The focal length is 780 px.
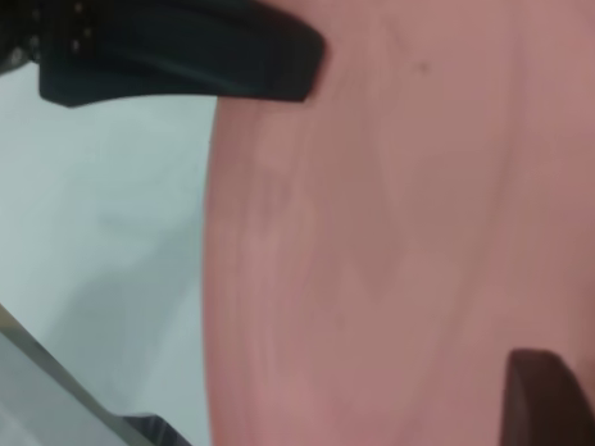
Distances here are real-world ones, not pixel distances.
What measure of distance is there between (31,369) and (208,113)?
94.1 centimetres

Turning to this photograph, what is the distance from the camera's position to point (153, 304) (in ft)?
1.767

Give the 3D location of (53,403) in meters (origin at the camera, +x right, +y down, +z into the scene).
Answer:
(-0.384, 0.284, 1.251)

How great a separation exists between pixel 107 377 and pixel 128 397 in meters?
0.030

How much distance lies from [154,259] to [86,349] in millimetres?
91

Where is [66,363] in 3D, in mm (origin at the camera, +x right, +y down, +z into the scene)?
(-172, 104, 589)

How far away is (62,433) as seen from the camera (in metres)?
1.187

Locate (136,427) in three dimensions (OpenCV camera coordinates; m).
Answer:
(-0.243, 0.309, 1.196)

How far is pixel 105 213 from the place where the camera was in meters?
0.600

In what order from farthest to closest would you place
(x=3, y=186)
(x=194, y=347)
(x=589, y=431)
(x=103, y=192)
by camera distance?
1. (x=3, y=186)
2. (x=103, y=192)
3. (x=194, y=347)
4. (x=589, y=431)

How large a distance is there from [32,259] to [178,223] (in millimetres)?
184

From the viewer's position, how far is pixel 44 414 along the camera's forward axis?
4.038 feet

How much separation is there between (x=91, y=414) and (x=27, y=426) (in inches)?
3.68

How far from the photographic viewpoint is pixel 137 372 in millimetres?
534

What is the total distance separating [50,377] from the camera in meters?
1.316

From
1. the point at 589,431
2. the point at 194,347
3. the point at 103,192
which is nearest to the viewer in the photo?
the point at 589,431

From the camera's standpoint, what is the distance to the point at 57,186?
658 mm

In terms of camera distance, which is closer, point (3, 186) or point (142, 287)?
point (142, 287)

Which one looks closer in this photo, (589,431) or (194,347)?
(589,431)

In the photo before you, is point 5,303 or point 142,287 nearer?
point 142,287

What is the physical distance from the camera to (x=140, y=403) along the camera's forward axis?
52.4cm

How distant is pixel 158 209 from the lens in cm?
55.8

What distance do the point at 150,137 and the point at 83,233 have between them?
9.7 centimetres
